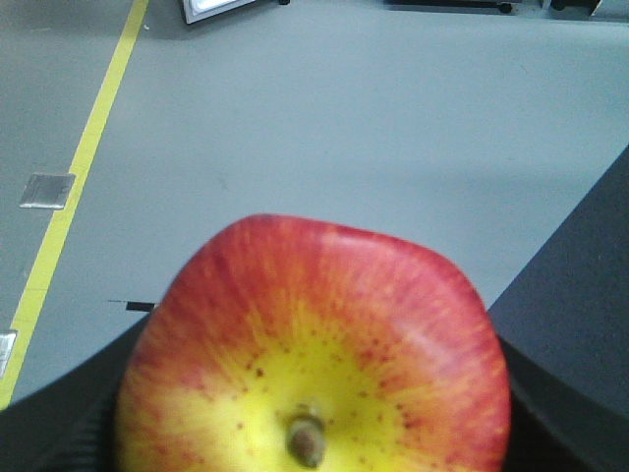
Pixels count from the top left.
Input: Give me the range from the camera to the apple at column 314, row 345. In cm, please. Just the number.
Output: 8.3
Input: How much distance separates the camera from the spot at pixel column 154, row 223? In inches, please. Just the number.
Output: 49.9
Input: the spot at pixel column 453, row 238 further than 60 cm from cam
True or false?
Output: True
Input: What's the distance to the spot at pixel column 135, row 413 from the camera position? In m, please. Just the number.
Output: 0.080
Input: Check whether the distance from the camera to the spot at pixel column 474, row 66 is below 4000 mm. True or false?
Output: True
